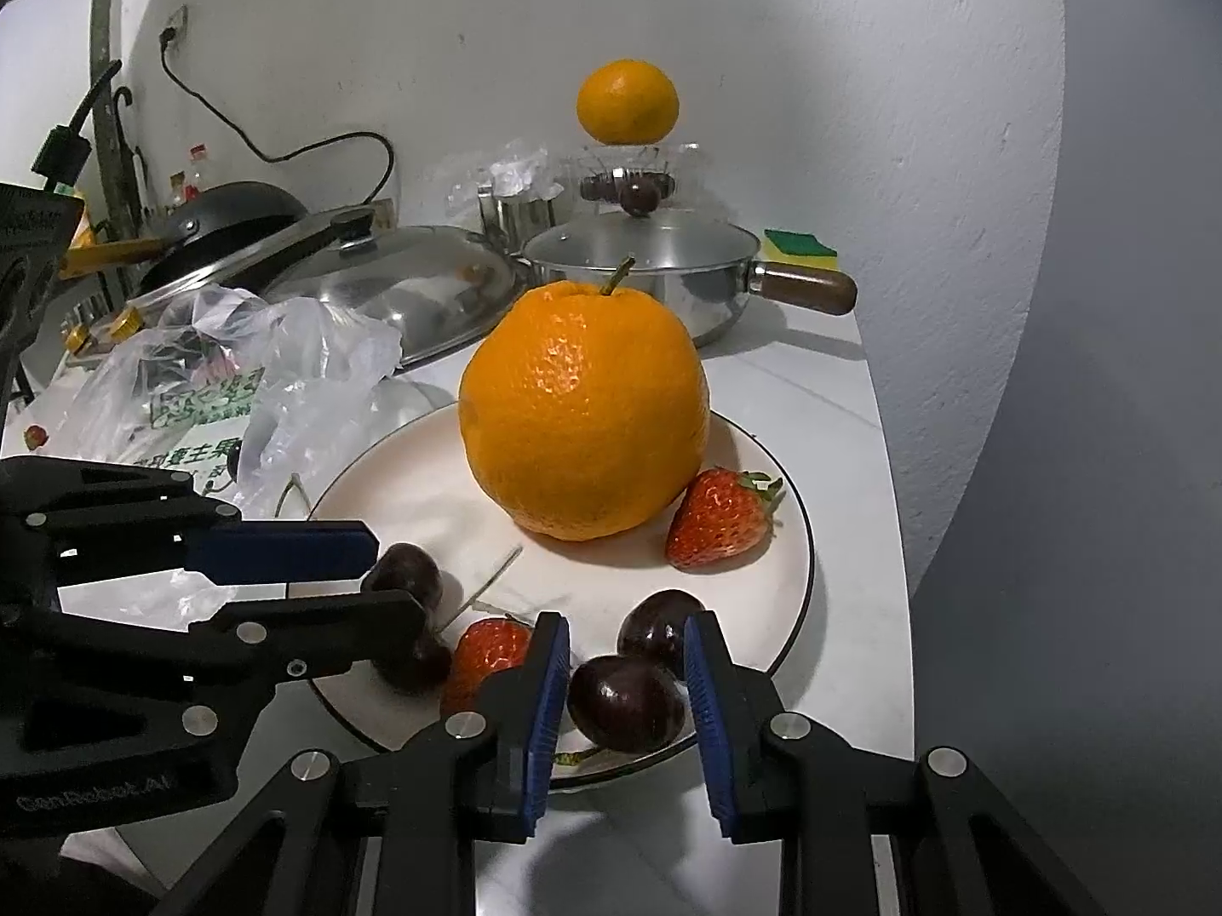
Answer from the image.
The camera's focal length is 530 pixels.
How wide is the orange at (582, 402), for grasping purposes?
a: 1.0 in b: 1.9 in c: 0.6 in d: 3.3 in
d
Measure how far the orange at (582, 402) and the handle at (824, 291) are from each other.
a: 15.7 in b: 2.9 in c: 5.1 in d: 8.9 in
d
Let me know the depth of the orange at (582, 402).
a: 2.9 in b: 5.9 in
b
